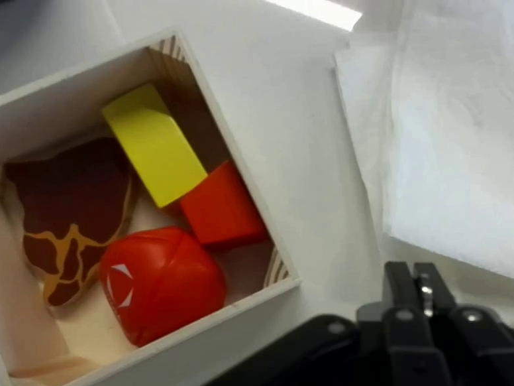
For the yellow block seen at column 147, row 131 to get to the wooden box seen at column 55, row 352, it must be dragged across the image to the left.
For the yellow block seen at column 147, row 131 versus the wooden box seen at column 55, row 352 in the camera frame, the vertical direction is up.
